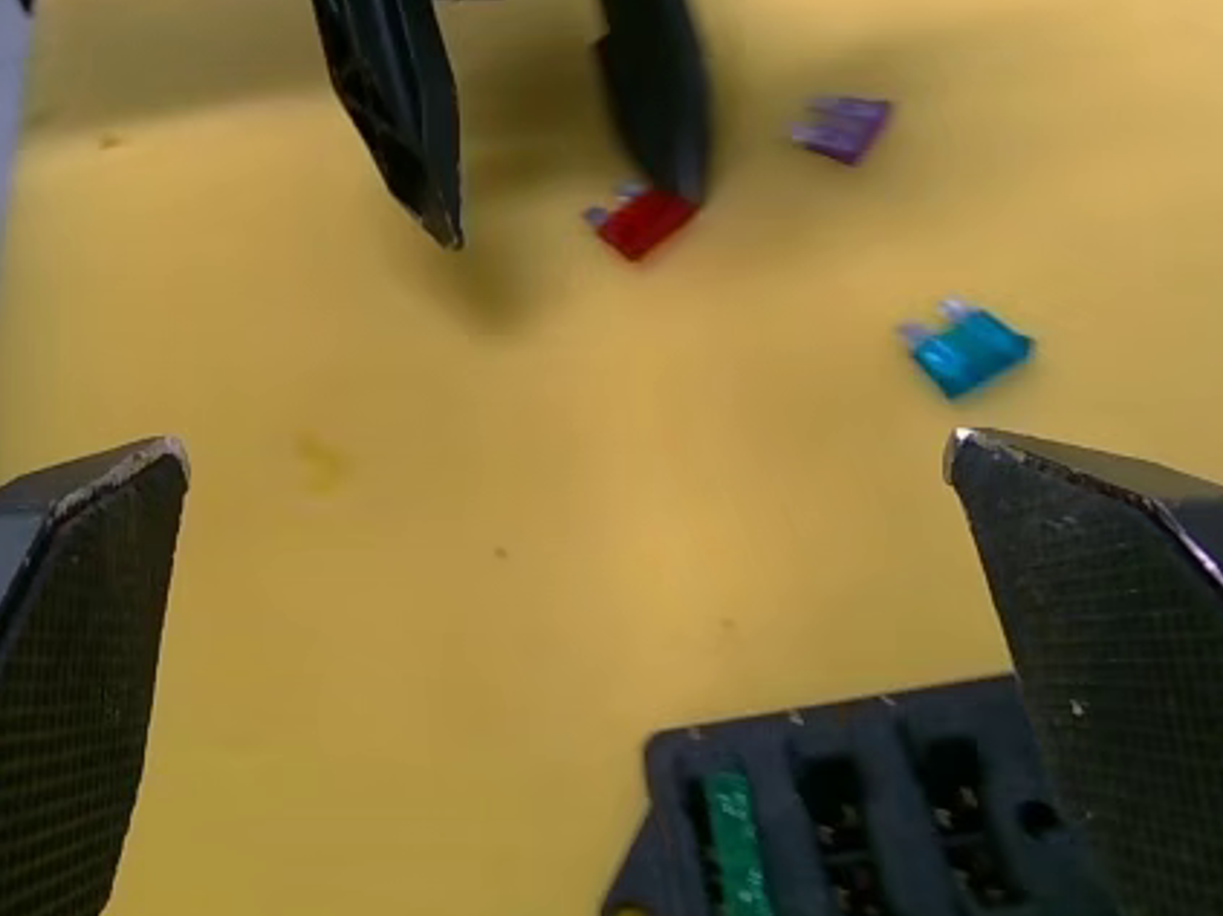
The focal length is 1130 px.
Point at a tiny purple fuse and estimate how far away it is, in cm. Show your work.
Position in the image: (845, 128)
Endpoints: (810, 109), (877, 137)
Size in the image = sqrt((877 - 810)**2 + (137 - 109)**2) = 73 px
Physical size ~ 1.6 cm
Depth = focal length * physical size / size in the image = 1130 * 1.6 / 73 = 24.8 cm
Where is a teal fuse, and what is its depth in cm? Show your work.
Position in the image: (972, 351)
Endpoints: (921, 367), (1002, 322)
Size in the image = sqrt((1002 - 921)**2 + (367 - 322)**2) = 93 px
Physical size ~ 1.7 cm
Depth = focal length * physical size / size in the image = 1130 * 1.7 / 93 = 20.7 cm
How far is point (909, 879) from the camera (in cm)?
14.1
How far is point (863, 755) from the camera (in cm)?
15.0
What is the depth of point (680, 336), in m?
0.22
